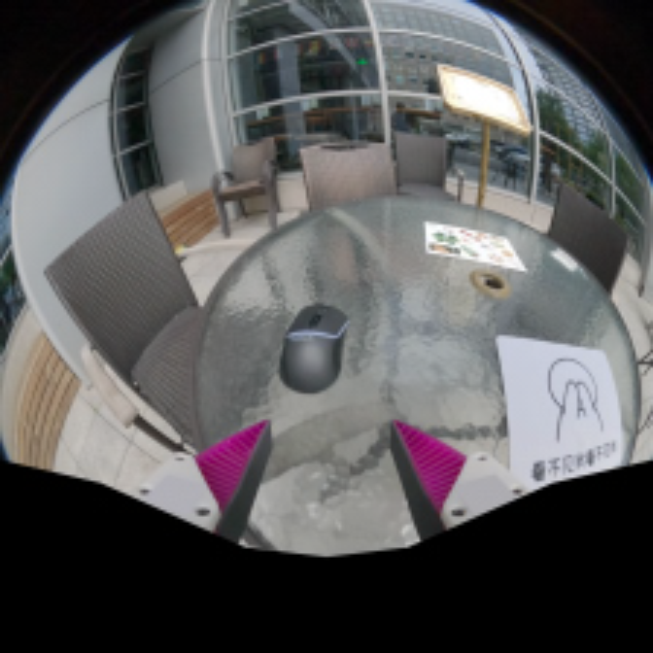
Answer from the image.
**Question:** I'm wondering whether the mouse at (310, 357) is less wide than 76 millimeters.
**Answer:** Yes

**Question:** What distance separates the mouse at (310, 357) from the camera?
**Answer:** I'd estimate 246 millimeters.

